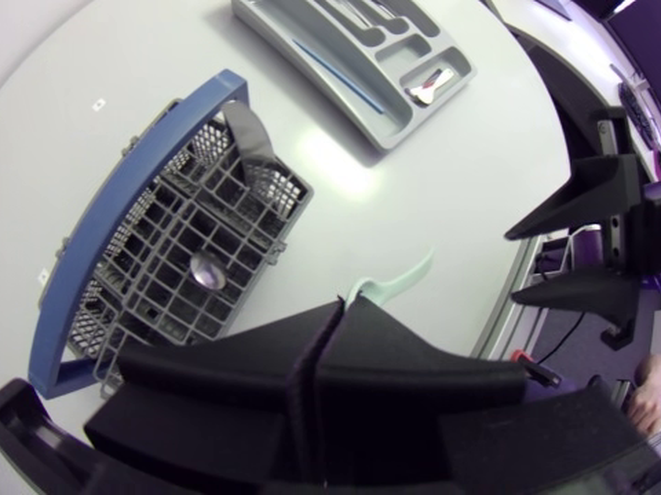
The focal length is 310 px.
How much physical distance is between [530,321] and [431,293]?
16.7 cm

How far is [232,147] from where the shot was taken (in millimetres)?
220

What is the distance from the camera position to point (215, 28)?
36.1 cm

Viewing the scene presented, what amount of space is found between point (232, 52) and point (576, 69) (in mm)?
1056

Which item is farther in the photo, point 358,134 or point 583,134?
point 583,134

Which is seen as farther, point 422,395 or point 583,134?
point 583,134

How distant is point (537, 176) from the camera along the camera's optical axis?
1.579 feet

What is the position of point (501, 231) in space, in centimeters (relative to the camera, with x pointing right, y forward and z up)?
(26.6, 43.4, 2.1)

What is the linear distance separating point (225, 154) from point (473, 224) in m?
0.352

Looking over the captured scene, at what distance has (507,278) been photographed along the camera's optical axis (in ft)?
1.380

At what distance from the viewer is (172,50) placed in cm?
34.0

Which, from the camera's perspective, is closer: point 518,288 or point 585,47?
point 518,288

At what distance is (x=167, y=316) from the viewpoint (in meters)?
0.203

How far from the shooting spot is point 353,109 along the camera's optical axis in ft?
1.157

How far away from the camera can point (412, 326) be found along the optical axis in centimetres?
37.2

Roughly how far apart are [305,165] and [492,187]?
297 millimetres

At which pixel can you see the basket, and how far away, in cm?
[181, 261], 20.7 cm

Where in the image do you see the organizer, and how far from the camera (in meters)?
(346, 62), 0.393 meters

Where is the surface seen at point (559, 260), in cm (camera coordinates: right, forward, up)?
(31.9, 35.3, -2.5)
